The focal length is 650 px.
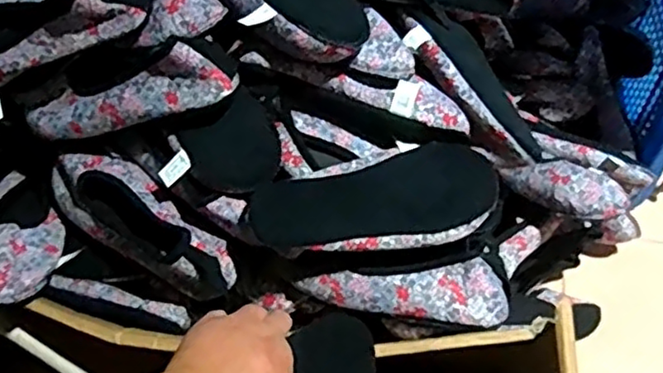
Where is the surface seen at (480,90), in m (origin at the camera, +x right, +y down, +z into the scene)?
(0.162, -0.106, 0.706)

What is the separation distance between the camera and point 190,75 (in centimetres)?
59.8

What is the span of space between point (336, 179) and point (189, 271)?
0.535 feet

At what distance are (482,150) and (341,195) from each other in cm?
18.2

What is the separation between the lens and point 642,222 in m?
0.98

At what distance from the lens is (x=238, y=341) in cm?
44.9

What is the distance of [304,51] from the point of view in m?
0.62

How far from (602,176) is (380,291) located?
0.34 metres

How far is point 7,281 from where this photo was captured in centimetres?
62.3

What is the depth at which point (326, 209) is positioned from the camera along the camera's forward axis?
60.8 cm

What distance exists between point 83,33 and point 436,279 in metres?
0.41

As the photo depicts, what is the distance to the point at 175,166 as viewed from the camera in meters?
0.63

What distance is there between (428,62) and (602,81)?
0.33 meters

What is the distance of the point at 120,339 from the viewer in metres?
0.64

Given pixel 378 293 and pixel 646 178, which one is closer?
pixel 378 293

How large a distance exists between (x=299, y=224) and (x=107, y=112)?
22.3cm

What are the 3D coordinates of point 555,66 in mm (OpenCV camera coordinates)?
(311, -168, 899)

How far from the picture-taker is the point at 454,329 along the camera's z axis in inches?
24.92

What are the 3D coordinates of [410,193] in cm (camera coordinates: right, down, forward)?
(7.5, 0.5, 62.4)
